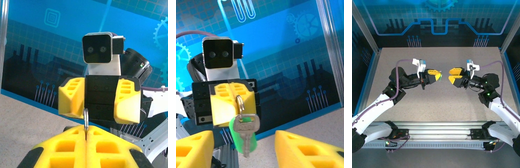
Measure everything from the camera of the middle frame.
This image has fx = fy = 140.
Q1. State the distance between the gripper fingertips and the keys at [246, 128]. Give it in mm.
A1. roughly 11 mm

